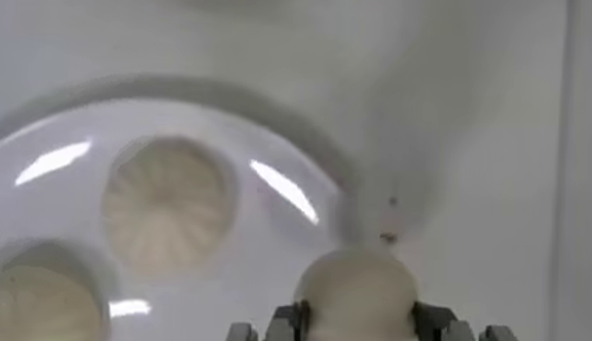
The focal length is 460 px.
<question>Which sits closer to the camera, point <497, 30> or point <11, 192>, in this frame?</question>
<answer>point <11, 192></answer>
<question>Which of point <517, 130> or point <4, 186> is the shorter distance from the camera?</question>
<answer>point <4, 186></answer>
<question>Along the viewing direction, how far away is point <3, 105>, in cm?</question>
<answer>roughly 34.6cm</answer>
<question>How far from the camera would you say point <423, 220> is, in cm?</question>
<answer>roughly 38.9cm</answer>
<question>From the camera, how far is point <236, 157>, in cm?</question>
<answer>roughly 35.0cm</answer>
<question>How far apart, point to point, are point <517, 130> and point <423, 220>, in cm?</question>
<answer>roughly 12.6cm</answer>
